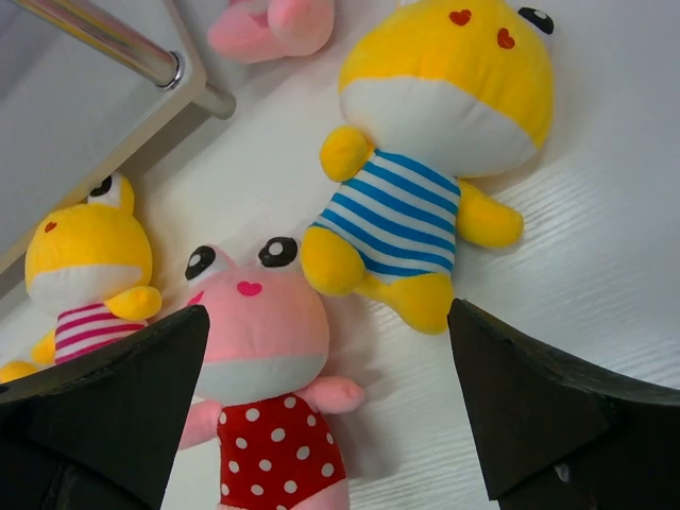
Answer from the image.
Q: camera to the spot at x=63, y=135 distance pls
Measure in inches. Number only.
A: 13.8
Q: I wonder if the blue-striped yellow toy at x=425, y=159 is further away from the camera than the spot at x=43, y=379.
A: yes
Q: The spot at x=539, y=468 is how far from the camera? Measure in inches. Number only.
A: 3.3
Q: Say the depth of the spot at x=425, y=386. Measure in inches. Number only.
A: 11.0
Q: Estimate the camera's range to the spot at x=187, y=149. Measure in inches. Number only.
A: 15.0
Q: Give me the direct distance from the spot at x=43, y=379 to the blue-striped yellow toy at x=425, y=159. Measure in inches. Number only.
A: 7.7
Q: Now determine: the spot at x=312, y=174 or the spot at x=407, y=79, which is farther from the camera?
A: spot at x=312, y=174
